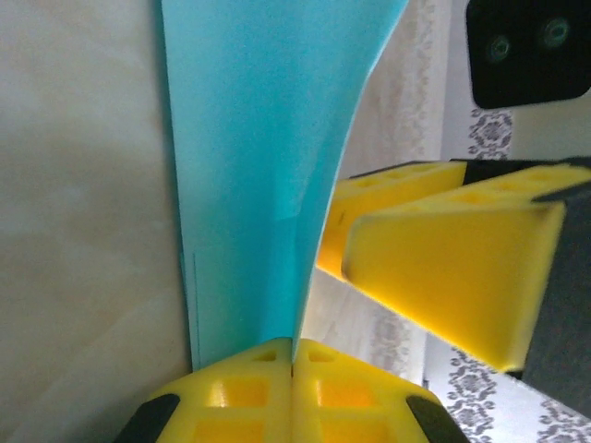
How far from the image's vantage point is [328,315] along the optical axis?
0.471 ft

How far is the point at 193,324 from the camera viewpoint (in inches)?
2.77

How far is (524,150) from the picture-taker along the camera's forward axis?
14.1 centimetres

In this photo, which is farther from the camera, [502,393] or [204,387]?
[502,393]

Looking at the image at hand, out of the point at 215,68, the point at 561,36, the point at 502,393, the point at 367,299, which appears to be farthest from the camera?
the point at 502,393

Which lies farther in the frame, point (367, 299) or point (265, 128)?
point (367, 299)

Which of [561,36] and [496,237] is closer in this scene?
[496,237]

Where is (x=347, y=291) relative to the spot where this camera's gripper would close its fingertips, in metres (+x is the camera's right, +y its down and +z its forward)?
(0.025, -0.004, 0.070)

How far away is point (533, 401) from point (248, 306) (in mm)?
668

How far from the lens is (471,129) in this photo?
582mm

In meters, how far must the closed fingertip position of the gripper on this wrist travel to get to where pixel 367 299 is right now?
0.115

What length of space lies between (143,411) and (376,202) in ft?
0.238

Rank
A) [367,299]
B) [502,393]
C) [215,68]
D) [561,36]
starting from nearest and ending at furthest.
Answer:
1. [215,68]
2. [561,36]
3. [367,299]
4. [502,393]

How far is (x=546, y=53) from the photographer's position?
0.398 feet

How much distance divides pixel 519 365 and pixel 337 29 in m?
0.083

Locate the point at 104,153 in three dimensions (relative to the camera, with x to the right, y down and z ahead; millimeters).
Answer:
(-27, -10, 52)

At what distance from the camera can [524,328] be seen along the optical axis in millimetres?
69

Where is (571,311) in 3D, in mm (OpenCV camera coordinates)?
(55, 17, 71)

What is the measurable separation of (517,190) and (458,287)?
0.027m

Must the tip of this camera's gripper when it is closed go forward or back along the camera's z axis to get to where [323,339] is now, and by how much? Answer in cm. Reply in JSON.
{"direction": "forward", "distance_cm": 4.8}

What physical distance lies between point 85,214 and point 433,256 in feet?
0.213

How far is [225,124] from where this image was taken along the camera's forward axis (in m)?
0.070

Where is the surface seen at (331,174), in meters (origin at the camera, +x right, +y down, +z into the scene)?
(0.010, -0.012, 0.087)

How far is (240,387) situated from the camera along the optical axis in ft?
0.235

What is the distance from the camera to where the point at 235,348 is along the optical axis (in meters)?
0.082

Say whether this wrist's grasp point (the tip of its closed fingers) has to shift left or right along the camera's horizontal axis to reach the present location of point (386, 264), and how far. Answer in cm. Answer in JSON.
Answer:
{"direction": "right", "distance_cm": 2.1}

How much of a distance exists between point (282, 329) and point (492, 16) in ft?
0.429
